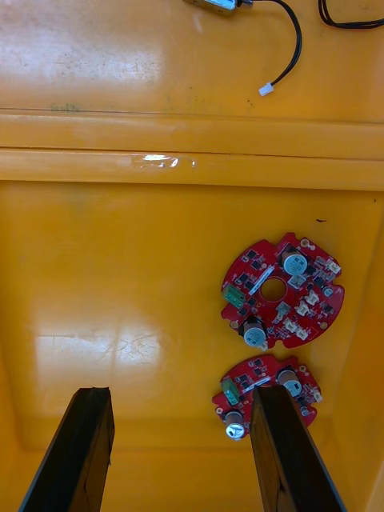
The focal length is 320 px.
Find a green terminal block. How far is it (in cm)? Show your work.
Pixel: (231, 294)
Edge pixels: (224, 288), (243, 303)
Size in the image = √((243 - 224)² + (303 - 288)²) = 24 px
Actual size ≈ 1.8 cm
Distance from the camera = focal length · actual size / size in the image = 320 · 1.8 / 24 = 24.0 cm
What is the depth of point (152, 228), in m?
0.231
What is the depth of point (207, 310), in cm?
25.6
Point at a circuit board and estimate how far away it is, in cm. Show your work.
Pixel: (311, 301)
Edge pixels: (238, 258), (327, 328)
Size in the image = √((327 - 238)² + (328 - 258)²) = 113 px
Actual size ≈ 9.0 cm
Distance from the camera = focal length · actual size / size in the image = 320 · 9.0 / 113 = 25.5 cm
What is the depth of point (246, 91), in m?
0.200
